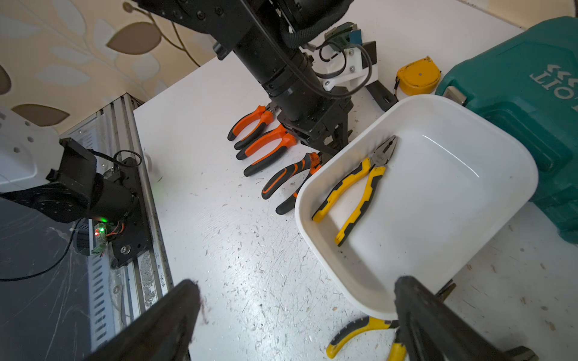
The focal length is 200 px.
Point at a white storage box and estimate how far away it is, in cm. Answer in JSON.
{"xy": [437, 203], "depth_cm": 27.0}
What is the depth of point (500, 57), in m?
0.274
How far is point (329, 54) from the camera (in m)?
0.262
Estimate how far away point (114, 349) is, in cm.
6.2
